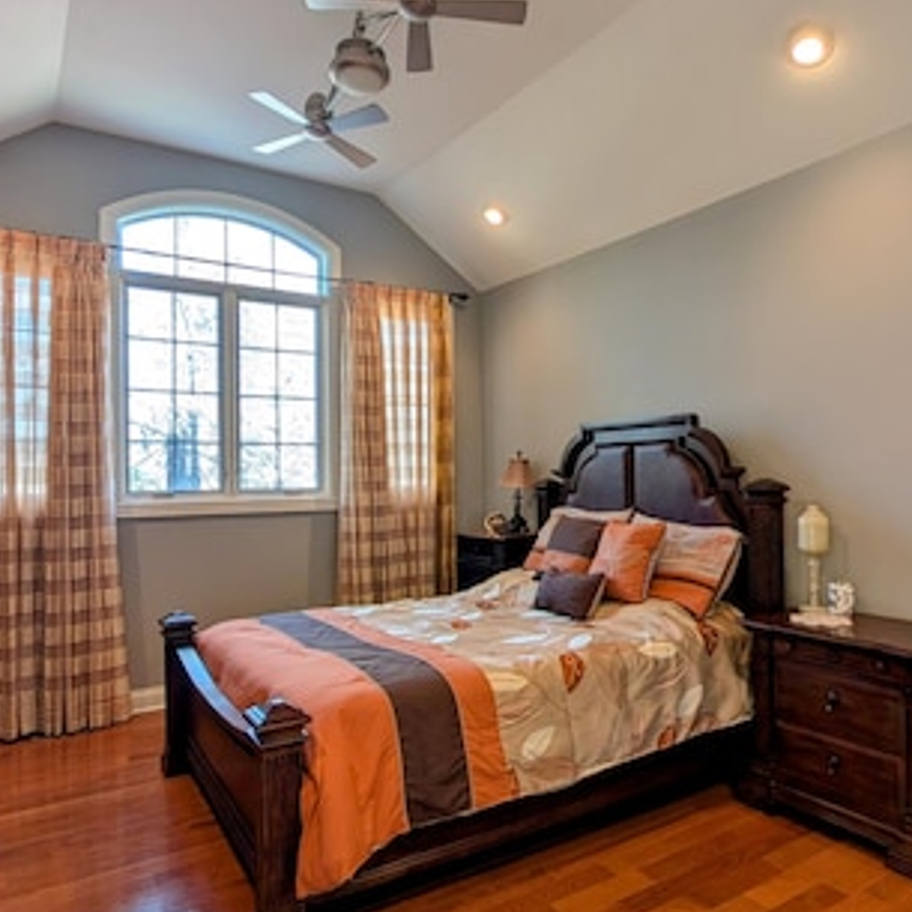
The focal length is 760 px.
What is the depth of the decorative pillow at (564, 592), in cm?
347.1
